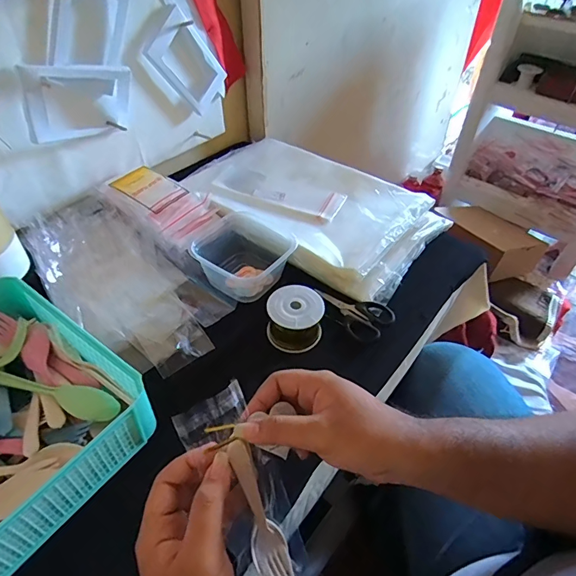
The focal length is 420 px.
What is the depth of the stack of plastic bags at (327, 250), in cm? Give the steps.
Endpoints: (196, 171), (395, 291)
Physical span ≈ 37.7 cm
Span in pixels = √((395 - 196)² + (291 - 171)²) = 232 px
Distance = focal length · physical span / span in pixels = 420 · 37.7 / 232 = 68.3 cm
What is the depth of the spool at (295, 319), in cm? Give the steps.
Endpoints: (295, 285), (295, 353)
Physical span ≈ 8.3 cm
Span in pixels = 353 - 285 = 68 px
Distance = focal length · physical span / span in pixels = 420 · 8.3 / 68 = 51.3 cm
